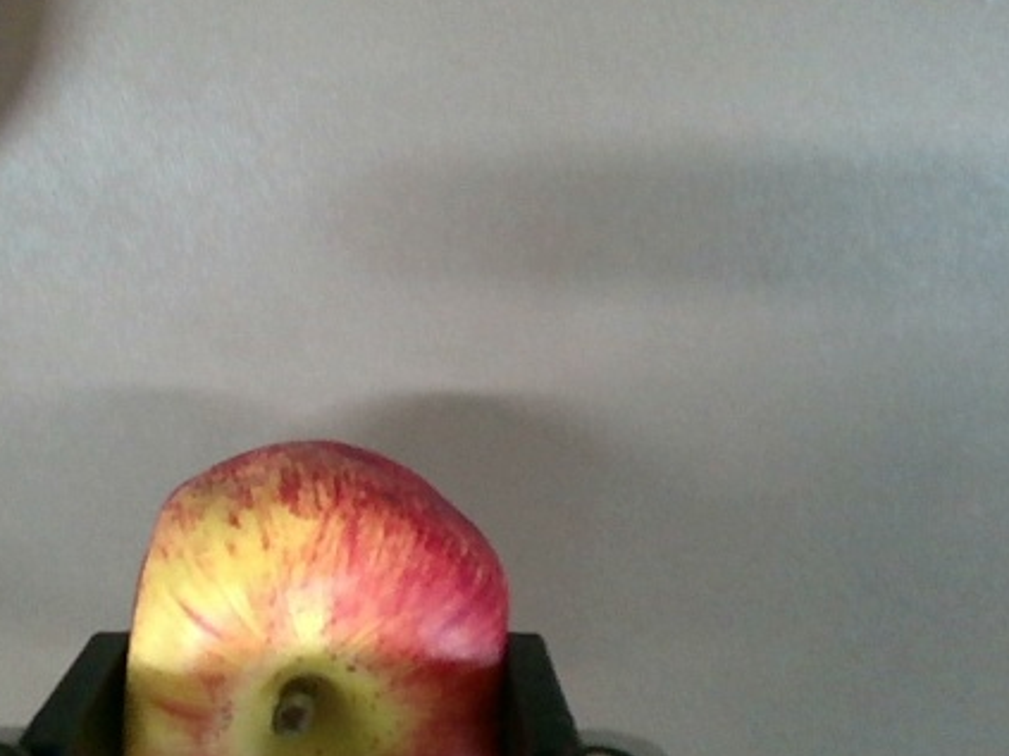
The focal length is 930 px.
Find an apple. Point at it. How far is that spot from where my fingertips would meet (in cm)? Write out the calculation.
Where the fingertips would meet: pixel (314, 707), depth ≈ 16.4 cm
Apple: pixel (320, 616), depth ≈ 13.6 cm
Forward = object depth - fingertip depth = 13.6 - 16.4 = -2.8 cm
Right of the fingertips ≈ 0.3 cm
Down from the fingertips ≈ -2.4 cm
Straight-line distance = √(forward² + right² + down²) = √((-2.8)² + 0.3² + (-2.4)²) = 3.7 cm
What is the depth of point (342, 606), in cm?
13.6
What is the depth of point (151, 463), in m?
0.24
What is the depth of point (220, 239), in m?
0.23
